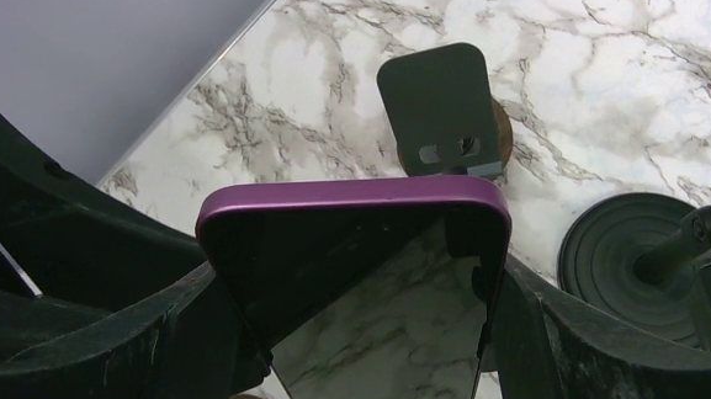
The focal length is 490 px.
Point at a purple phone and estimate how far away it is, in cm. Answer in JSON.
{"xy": [348, 275], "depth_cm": 11.6}
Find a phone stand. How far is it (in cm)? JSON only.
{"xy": [451, 129], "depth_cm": 32.6}
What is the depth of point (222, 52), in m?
0.51
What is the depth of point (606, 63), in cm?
38.3
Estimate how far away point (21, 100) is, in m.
0.43
